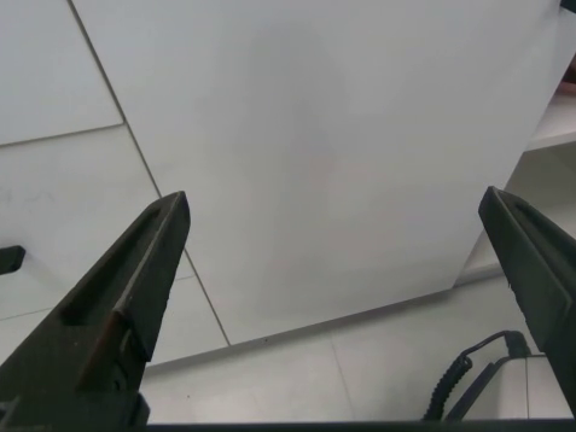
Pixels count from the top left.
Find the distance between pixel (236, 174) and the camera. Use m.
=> ~0.37 metres
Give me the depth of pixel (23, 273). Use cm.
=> ~42 centimetres
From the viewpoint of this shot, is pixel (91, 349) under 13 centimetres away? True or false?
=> true
